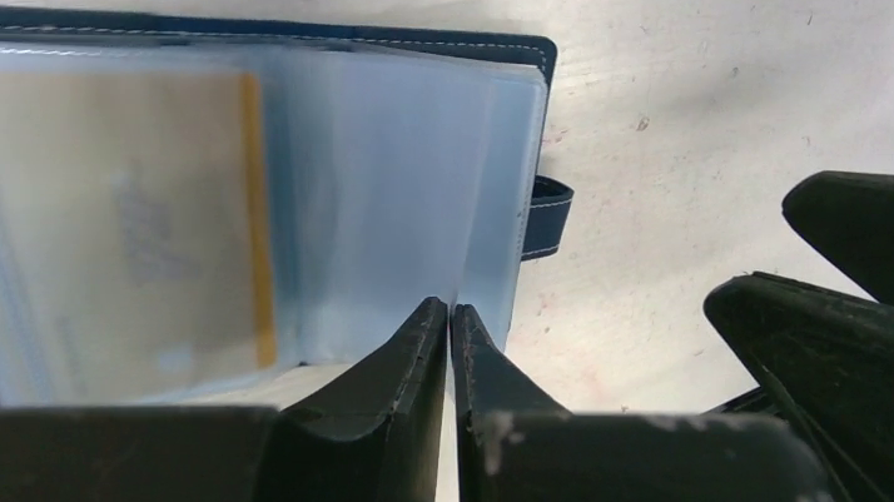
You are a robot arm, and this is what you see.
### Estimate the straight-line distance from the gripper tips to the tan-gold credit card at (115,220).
3.3 in

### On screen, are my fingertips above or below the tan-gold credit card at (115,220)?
below

